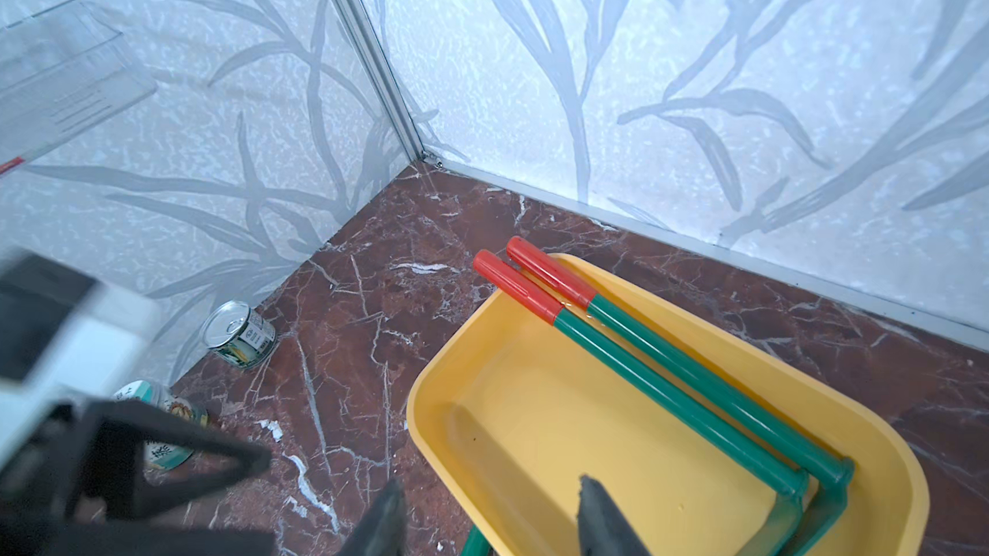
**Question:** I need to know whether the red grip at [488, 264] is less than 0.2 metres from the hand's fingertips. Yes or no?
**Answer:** no

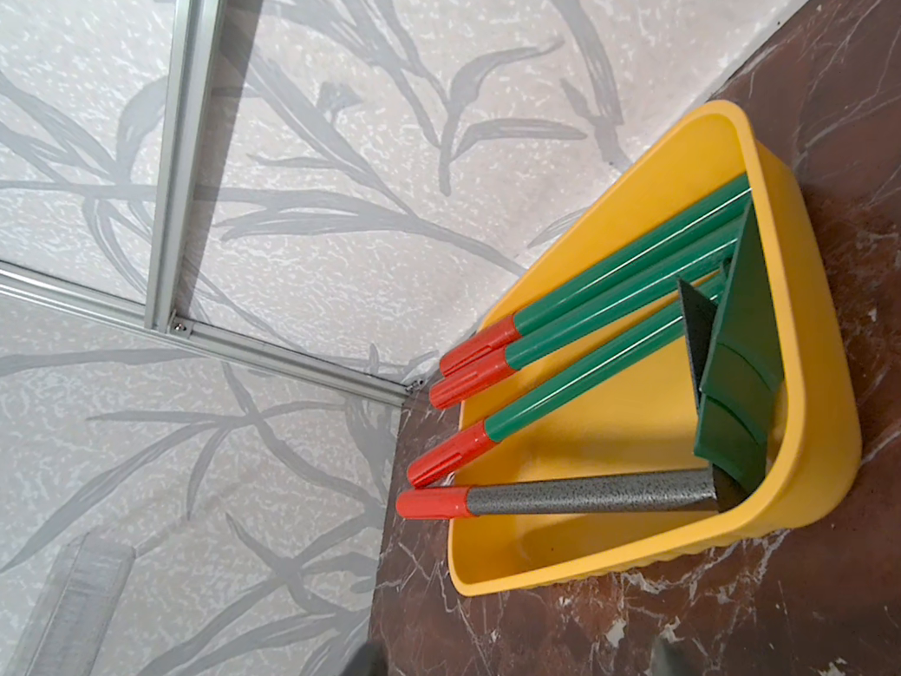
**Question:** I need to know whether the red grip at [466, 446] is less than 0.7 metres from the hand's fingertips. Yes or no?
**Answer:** yes

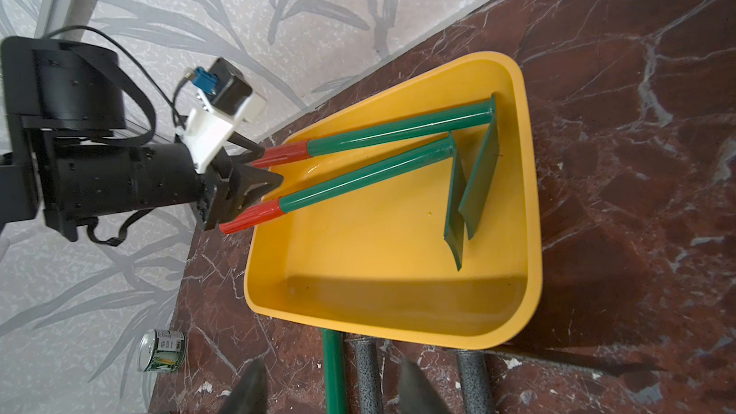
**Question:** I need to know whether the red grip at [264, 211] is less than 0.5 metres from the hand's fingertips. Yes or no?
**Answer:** yes

